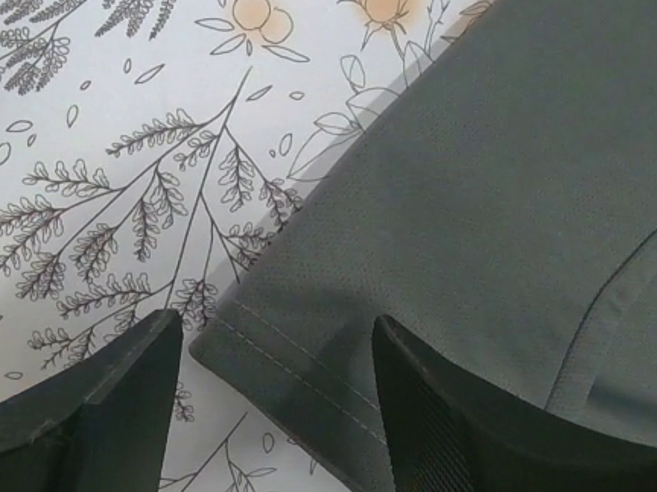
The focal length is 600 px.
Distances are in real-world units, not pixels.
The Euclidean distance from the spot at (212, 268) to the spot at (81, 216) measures 39 millimetres.
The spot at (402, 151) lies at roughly 168 millimetres from the camera.
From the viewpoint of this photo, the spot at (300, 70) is 169 millimetres away.
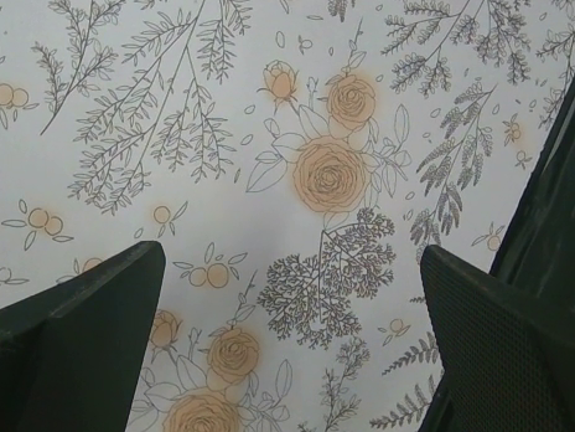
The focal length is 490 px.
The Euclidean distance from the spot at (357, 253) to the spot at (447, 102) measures 97 millimetres.
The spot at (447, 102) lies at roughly 265 millimetres from the camera.
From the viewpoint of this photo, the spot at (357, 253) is 263 millimetres away.
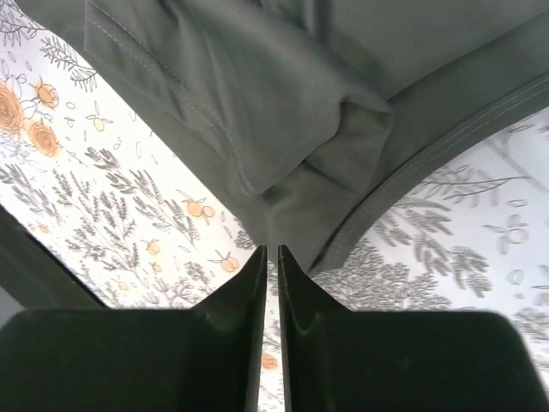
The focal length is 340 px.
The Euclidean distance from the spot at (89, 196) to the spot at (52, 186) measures 42 millimetres.
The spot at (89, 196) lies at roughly 270 millimetres from the camera.
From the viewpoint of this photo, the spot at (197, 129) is 202 millimetres away.
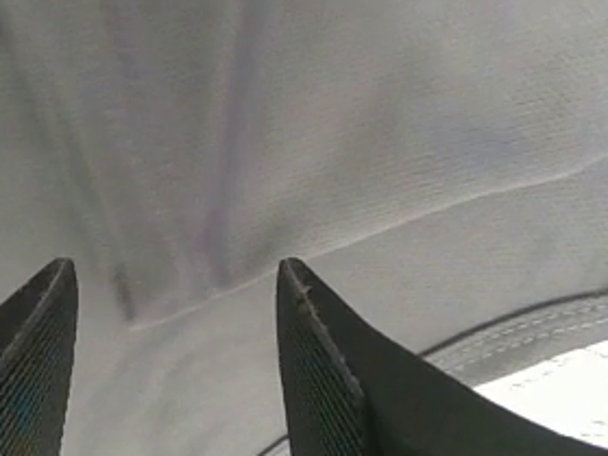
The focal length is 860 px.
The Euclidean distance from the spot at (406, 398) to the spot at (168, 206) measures 97 millimetres.
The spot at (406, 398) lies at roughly 90 millimetres from the camera.
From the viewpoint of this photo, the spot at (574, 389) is 226 millimetres away.
